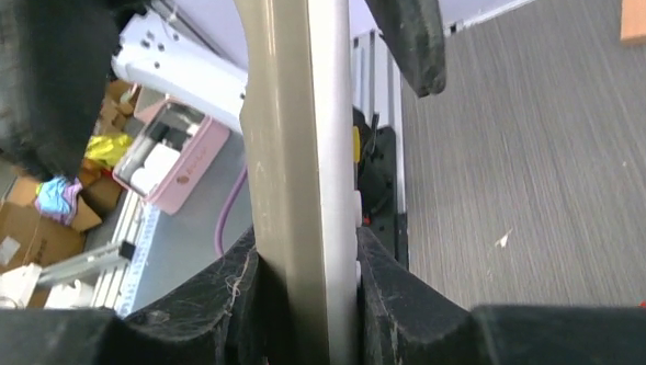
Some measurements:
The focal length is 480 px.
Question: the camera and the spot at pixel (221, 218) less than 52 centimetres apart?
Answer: no

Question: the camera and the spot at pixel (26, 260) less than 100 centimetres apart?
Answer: no

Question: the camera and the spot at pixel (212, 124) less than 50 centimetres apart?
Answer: no

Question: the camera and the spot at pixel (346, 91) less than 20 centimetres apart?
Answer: yes

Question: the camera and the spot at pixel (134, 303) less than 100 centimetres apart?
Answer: yes

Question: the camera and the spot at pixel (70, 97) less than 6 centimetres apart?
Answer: no

